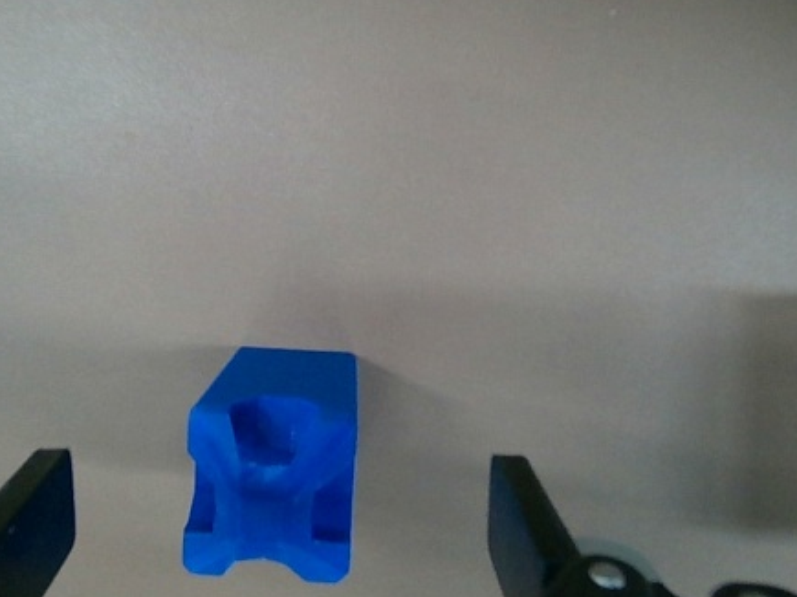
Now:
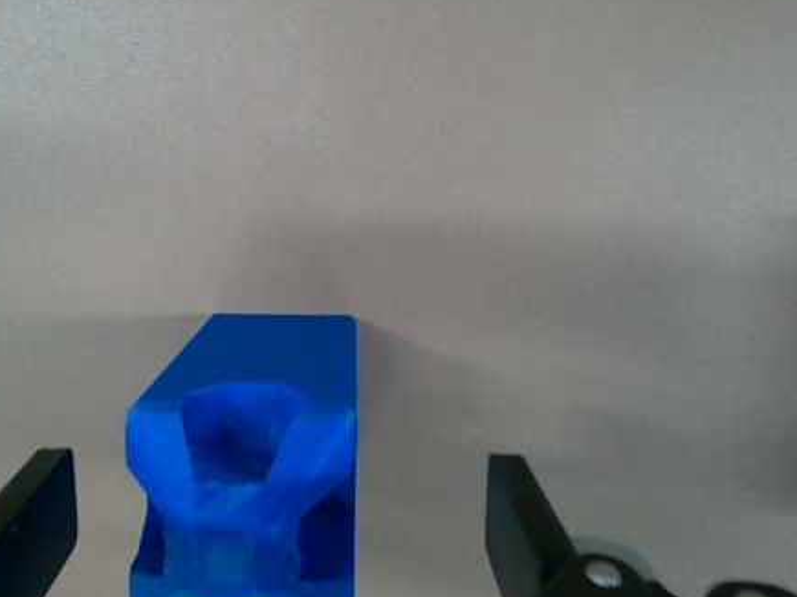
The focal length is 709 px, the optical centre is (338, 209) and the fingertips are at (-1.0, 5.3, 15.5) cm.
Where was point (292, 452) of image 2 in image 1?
[310, 445]
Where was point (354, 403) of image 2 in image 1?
[355, 418]
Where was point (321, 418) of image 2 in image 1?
[332, 422]
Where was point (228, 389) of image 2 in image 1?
[260, 400]
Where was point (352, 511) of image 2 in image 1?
[350, 499]
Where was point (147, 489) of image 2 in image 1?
[200, 469]
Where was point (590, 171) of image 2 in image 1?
[547, 244]
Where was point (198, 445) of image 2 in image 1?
[240, 437]
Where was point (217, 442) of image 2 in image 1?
[252, 438]
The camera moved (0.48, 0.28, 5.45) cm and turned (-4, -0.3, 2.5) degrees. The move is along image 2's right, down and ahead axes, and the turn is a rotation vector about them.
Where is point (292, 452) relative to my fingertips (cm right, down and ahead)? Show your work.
Same point in image 1: (310, 445)
Lens distortion: small
Without the rotation = (310, 445) rotated by (4, 0.3, -2.5) degrees = (323, 392)
Parallax in y = 392 - 452 = -60 px
Pixels from centre = 392 - 209 = 183 px
Depth = (focal length × move down - pixels from centre × move ahead) / parallax = (709 × 0.28 - 183 × 5.45) / (-60) = (198.52 - 997.35) / (-60) = -798.83 / (-60) = 13.3 cm
Right of the camera = (x - centre x) × depth / focal length = (292 - 338) × 13.3 / 709 = -0.9 cm
Down from the camera = (y - centre y) × depth / focal length = (452 - 209) × 13.3 / 709 = 4.6 cm
Offset = (right, down, depth) - fingertips = (-0.9, 4.6, 13.3) - (-1.0, 5.3, 15.5) = (0.1, -0.7, -2.2) cm
If I closed now, would that point be between the fingertips? maybe
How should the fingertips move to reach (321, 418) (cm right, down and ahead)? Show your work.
Same point in image 1: (332, 422)
Lens distortion: small
Without the rotation = (332, 422) rotated by (4, 0.3, -2.5) degrees = (344, 369)
Parallax in y = 369 - 418 = -49 px
Pixels from centre = 369 - 209 = 160 px
Depth = (focal length × move down - pixels from centre × move ahead) / parallax = (709 × 0.28 - 160 × 5.45) / (-49) = (198.52 - 872) / (-49) = -673.48 / (-49) = 13.7 cm
Right of the camera = (x - centre x) × depth / focal length = (321 - 338) × 13.7 / 709 = -0.3 cm
Down from the camera = (y - centre y) × depth / focal length = (418 - 209) × 13.7 / 709 = 4.0 cm
Offset = (right, down, depth) - fingertips = (-0.3, 4.0, 13.7) - (-1.0, 5.3, 15.5) = (0.7, -1.3, -1.8) cm
If I closed now, would that point be between the fingertips? maybe
